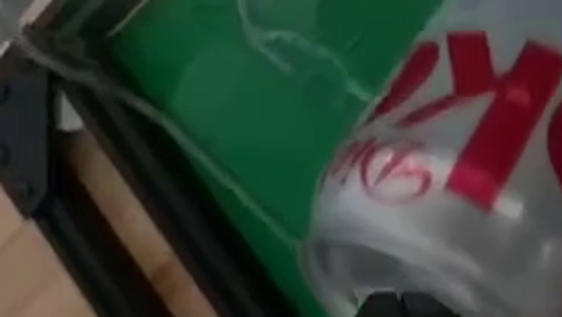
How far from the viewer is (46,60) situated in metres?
0.31

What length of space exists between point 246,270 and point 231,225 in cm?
2.1

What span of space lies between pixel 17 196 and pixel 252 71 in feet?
0.42

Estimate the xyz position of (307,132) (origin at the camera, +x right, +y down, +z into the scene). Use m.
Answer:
(0.011, -0.010, 0.269)

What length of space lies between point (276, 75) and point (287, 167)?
38mm

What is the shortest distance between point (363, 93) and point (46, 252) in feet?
0.61

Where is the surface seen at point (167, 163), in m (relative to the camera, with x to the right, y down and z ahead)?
(-0.048, 0.003, 0.294)

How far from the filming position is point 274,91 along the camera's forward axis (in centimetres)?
27.4

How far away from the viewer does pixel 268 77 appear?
0.28 meters

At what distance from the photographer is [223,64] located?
0.28 meters

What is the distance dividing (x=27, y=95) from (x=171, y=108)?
67 millimetres

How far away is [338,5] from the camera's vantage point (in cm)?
25.8

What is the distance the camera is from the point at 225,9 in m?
0.28

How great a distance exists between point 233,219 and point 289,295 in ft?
0.13

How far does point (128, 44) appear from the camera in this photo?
1.000 ft

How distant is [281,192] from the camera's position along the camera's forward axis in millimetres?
278

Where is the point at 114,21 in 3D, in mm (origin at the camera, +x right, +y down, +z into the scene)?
(-72, -59, 304)

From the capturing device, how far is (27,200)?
317 millimetres
